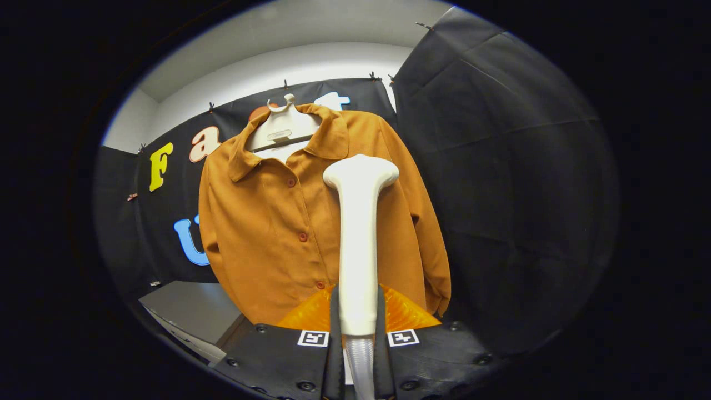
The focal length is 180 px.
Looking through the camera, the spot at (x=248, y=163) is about 27 centimetres away.
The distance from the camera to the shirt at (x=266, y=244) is 28 centimetres.
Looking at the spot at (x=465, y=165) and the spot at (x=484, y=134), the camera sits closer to the spot at (x=484, y=134).
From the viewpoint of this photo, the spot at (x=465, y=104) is 48 centimetres away.
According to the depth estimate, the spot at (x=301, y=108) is 33 centimetres from the camera.
